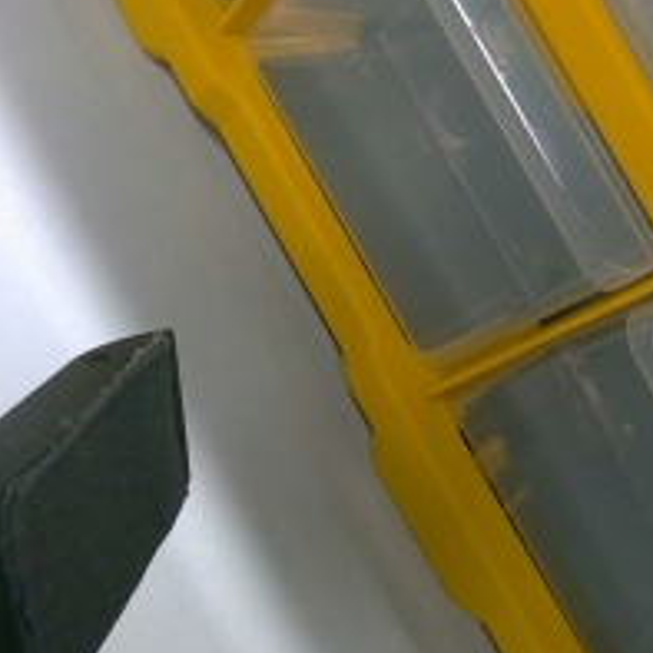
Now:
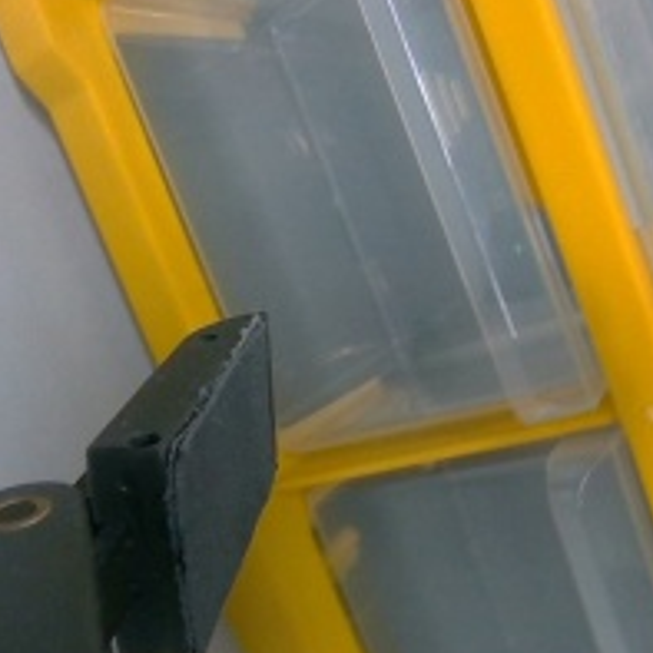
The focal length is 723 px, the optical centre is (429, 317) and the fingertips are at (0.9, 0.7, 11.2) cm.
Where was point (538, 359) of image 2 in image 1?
[606, 237]
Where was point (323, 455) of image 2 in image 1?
[460, 363]
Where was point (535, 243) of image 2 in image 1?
[587, 142]
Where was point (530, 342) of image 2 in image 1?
[597, 224]
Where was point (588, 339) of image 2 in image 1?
[643, 211]
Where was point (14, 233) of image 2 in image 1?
[205, 222]
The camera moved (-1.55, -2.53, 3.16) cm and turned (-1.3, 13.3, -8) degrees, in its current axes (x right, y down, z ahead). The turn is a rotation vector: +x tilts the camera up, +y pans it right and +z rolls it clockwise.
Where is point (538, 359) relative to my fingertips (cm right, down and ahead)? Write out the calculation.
Match in image 1: (606, 237)
Lens distortion: small
With the camera's turn undone = (606, 237) rotated by (1.3, -13.3, 8) degrees = (446, 236)
Disparity in y = 236 − 359 = -123 px
Pixels from centre = 236 − 317 = -81 px
Depth = (focal length × move down − pixels from centre × move ahead) ÷ disparity = (723 × (-2.53) − (-81) × 3.16) ÷ (-123) = (-1829.19 − (-255.96)) ÷ (-123) = -1573.23 ÷ (-123) = 12.8 cm
Right of the camera = (x − centre x) × depth ÷ focal length = (538 − 429) × 12.8 ÷ 723 = 1.9 cm
Down from the camera = (y − centre y) × depth ÷ focal length = (359 − 317) × 12.8 ÷ 723 = 0.7 cm
Offset = (right, down, depth) − fingertips = (1.9, 0.7, 12.8) − (0.9, 0.7, 11.2) = (1.0, 0.0, 1.6) cm
Would closing now pinch that exact spot? maybe
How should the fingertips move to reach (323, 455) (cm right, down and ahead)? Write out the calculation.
Match in image 1: (460, 363)
Lens distortion: small
With the camera's turn undone = (460, 363) rotated by (1.3, -13.3, 8) degrees = (285, 339)
Disparity in y = 339 − 455 = -116 px
Pixels from centre = 339 − 317 = 22 px
Depth = (focal length × move down − pixels from centre × move ahead) ÷ disparity = (723 × (-2.53) − 22 × 3.16) ÷ (-116) = (-1829.19 − 69.52) ÷ (-116) = -1898.71 ÷ (-116) = 16.4 cm
Right of the camera = (x − centre x) × depth ÷ focal length = (323 − 429) × 16.4 ÷ 723 = -2.4 cm
Down from the camera = (y − centre y) × depth ÷ focal length = (455 − 317) × 16.4 ÷ 723 = 3.1 cm
Offset = (right, down, depth) − fingertips = (-2.4, 3.1, 16.4) − (0.9, 0.7, 11.2) = (-3.3, 2.4, 5.2) cm
Would closing now pinch that exact spot? no
